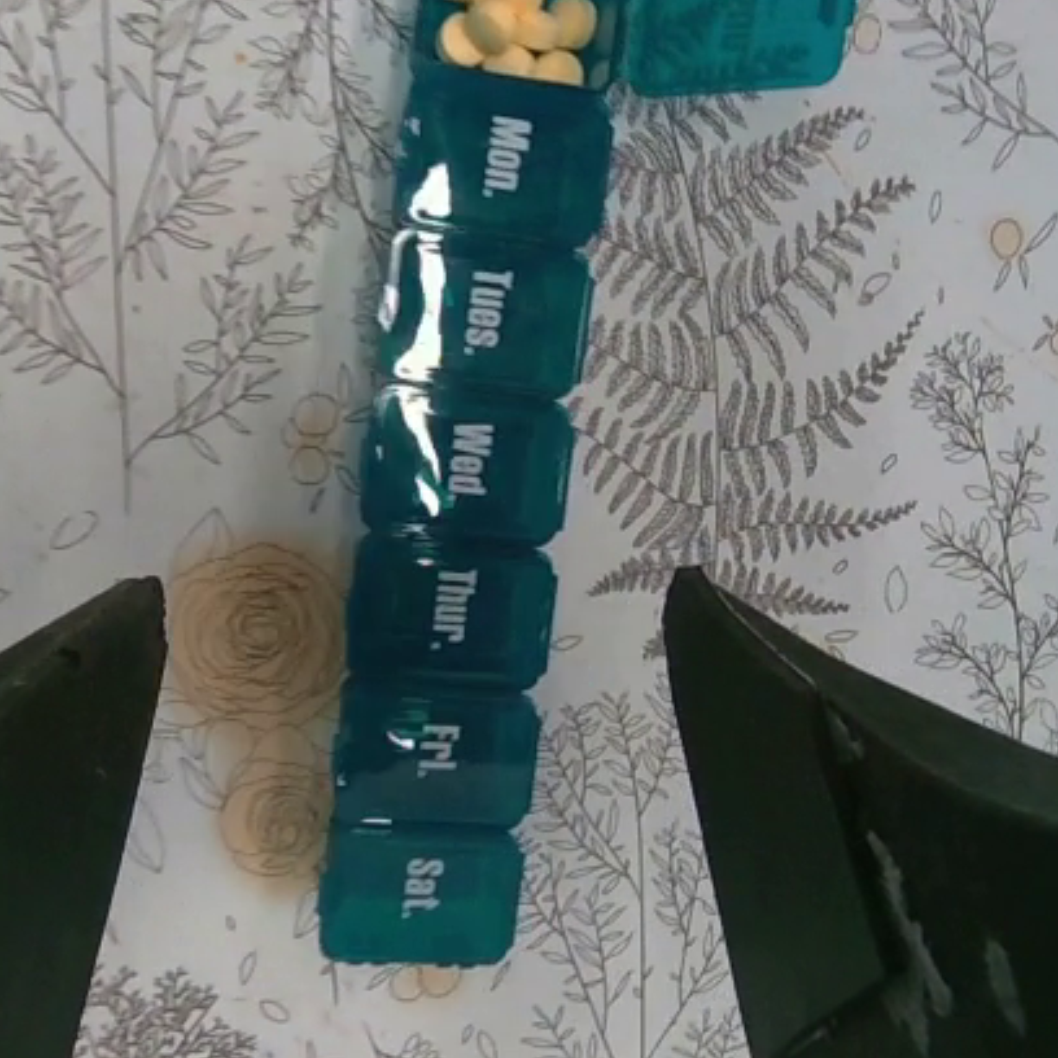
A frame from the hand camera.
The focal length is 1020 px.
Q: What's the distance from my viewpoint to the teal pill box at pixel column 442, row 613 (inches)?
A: around 7.7 inches
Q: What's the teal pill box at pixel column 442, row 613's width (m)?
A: around 0.027 meters
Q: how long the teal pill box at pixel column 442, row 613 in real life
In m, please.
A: around 0.039 meters
